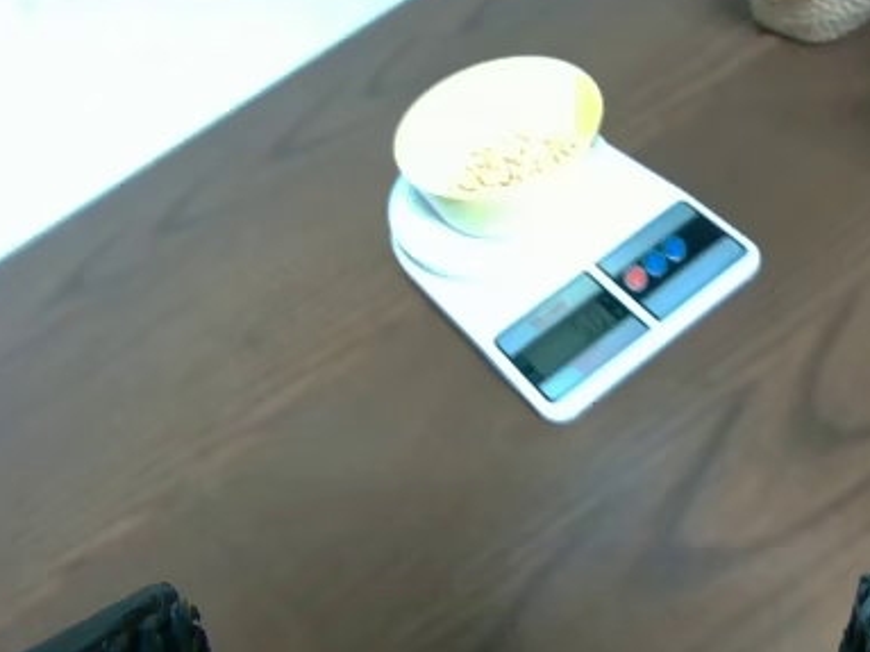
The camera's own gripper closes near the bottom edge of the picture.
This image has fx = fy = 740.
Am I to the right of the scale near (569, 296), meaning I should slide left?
nope

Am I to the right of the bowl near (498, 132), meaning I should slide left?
yep

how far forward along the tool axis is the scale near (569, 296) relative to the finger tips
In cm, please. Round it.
31cm

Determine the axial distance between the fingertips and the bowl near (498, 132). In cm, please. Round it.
41cm

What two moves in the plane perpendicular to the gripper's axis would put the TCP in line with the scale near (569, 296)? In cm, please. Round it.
right: 2cm; down: 7cm

